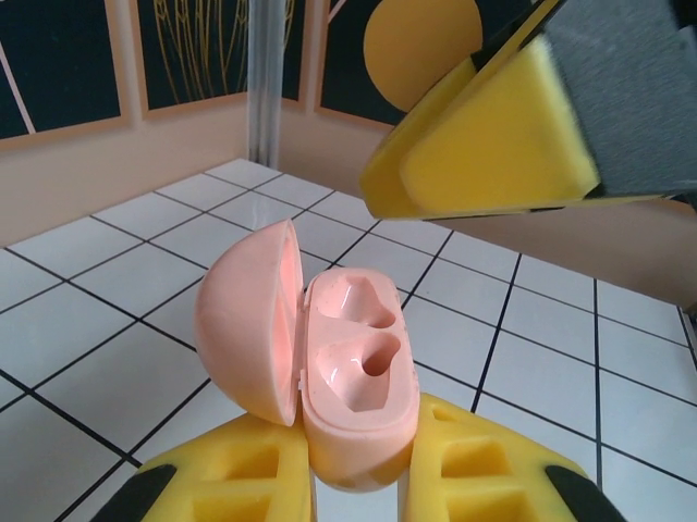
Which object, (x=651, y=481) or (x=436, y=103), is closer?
(x=436, y=103)

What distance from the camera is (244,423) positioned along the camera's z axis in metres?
0.07

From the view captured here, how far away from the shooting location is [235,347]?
0.209ft

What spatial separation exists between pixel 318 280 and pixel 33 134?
497 millimetres

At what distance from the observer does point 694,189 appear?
0.10m

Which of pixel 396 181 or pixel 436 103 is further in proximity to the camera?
pixel 436 103

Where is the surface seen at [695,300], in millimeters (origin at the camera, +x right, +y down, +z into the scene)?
(487, 52, 595)

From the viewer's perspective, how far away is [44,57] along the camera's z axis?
17.09 inches

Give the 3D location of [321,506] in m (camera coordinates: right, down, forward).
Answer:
(-0.016, 0.158, 0.278)

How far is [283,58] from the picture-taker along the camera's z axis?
719 millimetres

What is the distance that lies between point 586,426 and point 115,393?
0.38 meters

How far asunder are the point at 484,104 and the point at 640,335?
511mm

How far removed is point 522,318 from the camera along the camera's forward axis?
1.577 feet

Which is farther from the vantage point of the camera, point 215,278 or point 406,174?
point 406,174

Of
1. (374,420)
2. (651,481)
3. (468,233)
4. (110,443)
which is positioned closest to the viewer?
(374,420)

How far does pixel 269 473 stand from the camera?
2.73 inches

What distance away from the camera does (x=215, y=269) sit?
2.97 inches

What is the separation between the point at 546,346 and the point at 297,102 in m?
0.55

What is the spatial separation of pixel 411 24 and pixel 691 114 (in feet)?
2.01

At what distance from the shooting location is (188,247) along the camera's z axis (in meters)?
0.51

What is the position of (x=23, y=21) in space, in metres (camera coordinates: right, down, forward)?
(-0.309, -0.232, 0.409)

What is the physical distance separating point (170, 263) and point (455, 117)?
44.0cm

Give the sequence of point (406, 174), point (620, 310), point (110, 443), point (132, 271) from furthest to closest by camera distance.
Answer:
point (620, 310)
point (132, 271)
point (110, 443)
point (406, 174)
